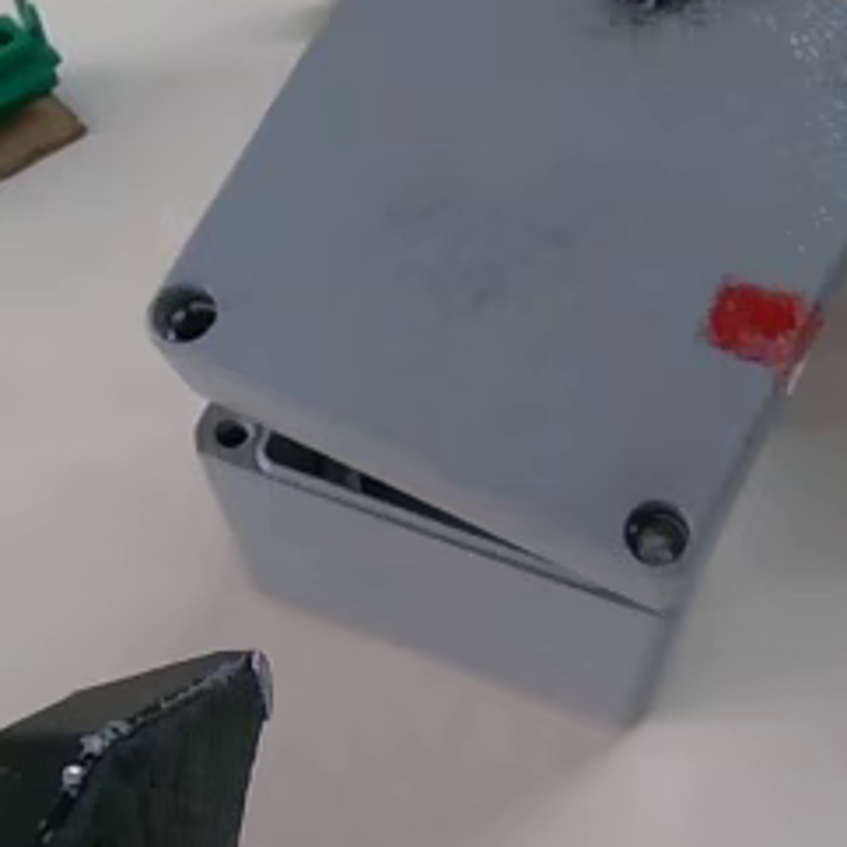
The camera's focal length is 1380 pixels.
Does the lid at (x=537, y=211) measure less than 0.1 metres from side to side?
Yes.
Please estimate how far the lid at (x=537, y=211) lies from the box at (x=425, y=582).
0.055 metres.
